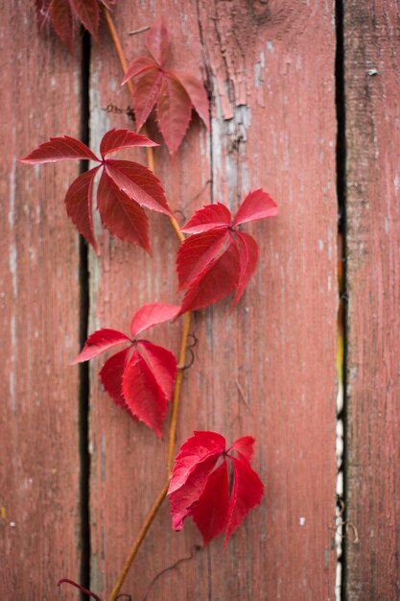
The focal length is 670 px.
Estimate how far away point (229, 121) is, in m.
0.395
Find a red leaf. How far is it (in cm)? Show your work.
Position in the image: (165, 91)
Endpoints: (147, 36), (179, 145)
Size in the image = √((179 - 147)² + (145 - 36)²) = 114 px
Real size ≈ 6.5 cm
Distance from the camera = focal length · real size / size in the image = 670 · 6.5 / 114 = 38.2 cm
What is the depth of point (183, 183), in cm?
39.8
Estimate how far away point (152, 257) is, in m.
0.397
